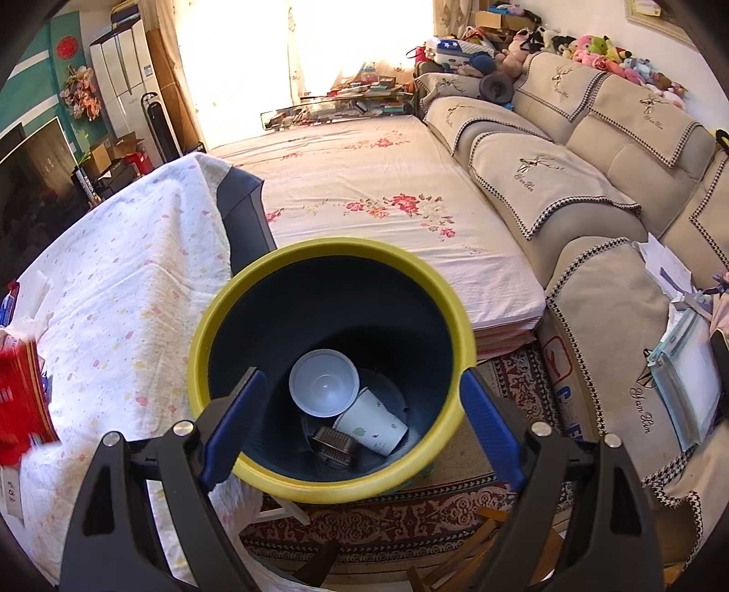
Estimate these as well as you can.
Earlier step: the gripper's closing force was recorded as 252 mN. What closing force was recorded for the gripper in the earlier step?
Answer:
252 mN
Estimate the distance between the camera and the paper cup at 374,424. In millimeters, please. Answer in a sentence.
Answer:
The depth is 338 mm.
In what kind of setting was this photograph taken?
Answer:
A cluttered living room
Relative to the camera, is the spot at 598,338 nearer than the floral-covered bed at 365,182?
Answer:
Yes.
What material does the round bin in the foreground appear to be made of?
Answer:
Plastic
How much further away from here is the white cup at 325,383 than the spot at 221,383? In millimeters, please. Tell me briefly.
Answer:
149 mm.
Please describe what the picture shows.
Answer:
A two-fingered gripper is positioned over a dark bin with a yellow rim containing discarded cups, with a cloth-covered table, a floral-covered bed and a beige sofa around it.
